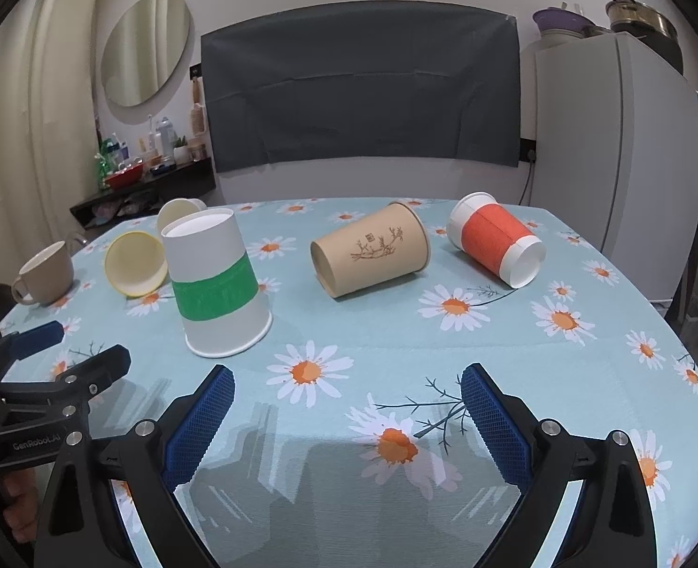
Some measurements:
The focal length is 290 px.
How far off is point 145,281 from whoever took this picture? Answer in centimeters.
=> 27.9 cm
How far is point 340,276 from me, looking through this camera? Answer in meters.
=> 0.221 m
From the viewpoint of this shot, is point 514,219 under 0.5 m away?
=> yes
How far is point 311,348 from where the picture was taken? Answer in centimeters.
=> 19.8 cm
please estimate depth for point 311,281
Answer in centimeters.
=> 27.3 cm
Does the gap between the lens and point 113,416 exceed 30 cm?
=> no
